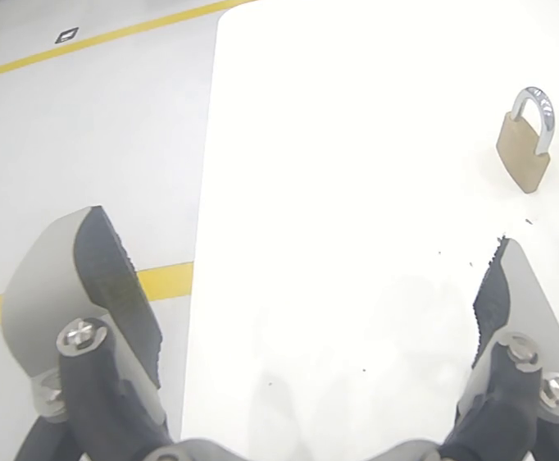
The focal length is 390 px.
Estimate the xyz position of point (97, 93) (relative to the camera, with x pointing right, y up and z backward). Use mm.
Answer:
(-788, 593, -1742)

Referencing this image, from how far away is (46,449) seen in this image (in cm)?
8.2

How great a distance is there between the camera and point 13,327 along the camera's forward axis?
0.093 m

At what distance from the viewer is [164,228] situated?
3.974ft

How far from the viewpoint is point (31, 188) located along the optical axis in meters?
1.507

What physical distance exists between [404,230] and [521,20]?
9.43 inches

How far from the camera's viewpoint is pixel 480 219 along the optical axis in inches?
9.28

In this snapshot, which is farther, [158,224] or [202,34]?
[202,34]

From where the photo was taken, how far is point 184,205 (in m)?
1.235

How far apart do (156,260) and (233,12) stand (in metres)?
0.842

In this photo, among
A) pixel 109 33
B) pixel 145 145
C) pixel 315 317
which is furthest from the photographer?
pixel 109 33

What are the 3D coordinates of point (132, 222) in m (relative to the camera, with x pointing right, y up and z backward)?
(-0.457, 0.025, -1.261)

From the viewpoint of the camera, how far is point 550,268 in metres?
0.209

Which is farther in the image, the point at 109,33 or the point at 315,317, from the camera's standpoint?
the point at 109,33

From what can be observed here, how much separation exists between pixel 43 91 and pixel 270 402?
6.982ft

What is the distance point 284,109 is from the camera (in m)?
0.335

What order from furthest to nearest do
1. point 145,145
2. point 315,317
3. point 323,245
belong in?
point 145,145 > point 323,245 > point 315,317

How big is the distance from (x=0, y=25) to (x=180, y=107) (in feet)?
6.278

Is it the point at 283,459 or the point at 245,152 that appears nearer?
the point at 283,459

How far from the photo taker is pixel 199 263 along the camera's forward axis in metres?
0.276

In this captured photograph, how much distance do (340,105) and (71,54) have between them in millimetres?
2173

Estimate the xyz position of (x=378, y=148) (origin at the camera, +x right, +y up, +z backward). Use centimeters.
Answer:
(7.3, 6.1, -28.6)
